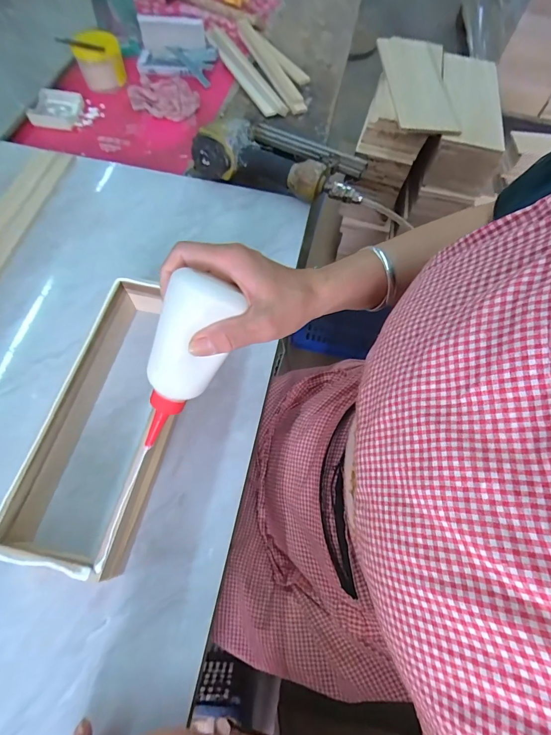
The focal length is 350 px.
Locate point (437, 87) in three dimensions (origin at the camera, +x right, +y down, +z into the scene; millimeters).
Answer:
(342, -591, 734)

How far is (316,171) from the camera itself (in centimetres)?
48.9

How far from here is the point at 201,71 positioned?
0.671 meters

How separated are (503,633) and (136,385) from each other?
1.229 ft

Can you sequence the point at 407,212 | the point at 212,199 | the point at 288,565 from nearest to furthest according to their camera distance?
the point at 288,565 → the point at 212,199 → the point at 407,212

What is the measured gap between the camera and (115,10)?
2.282 ft

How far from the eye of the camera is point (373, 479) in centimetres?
18.8

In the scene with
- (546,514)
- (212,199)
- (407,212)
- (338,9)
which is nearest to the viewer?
(546,514)

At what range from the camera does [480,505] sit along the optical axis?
0.139 meters

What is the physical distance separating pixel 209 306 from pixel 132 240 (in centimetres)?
30.9

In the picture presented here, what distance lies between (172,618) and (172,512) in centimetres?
8.7

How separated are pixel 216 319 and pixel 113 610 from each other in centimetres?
27.4

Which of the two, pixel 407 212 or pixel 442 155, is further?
pixel 407 212

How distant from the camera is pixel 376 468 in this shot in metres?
0.187

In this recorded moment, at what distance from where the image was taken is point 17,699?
0.281 m

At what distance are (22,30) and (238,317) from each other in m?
0.888

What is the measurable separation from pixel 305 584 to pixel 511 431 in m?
0.314

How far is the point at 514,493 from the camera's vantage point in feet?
0.434

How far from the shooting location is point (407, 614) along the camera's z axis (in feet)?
0.504

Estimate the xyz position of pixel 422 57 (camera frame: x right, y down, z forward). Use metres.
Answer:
(0.296, -0.621, 0.696)

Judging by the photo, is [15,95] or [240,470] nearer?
[240,470]

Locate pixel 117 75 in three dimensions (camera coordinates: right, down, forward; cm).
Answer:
(-28.8, -53.2, 63.3)
